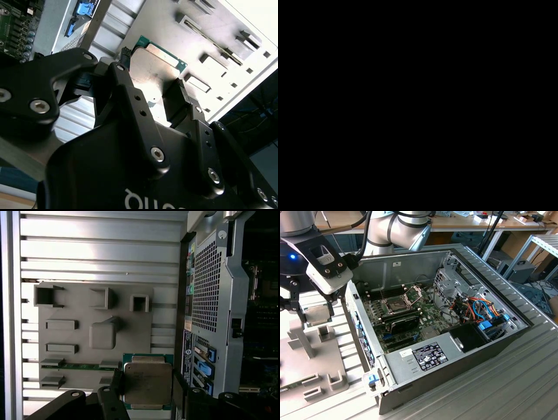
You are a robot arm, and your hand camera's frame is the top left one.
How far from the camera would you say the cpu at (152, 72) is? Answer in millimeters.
147
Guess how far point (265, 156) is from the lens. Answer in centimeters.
119.6
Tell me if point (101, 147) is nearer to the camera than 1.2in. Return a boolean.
false
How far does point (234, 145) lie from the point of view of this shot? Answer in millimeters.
110
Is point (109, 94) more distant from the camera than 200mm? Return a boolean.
false
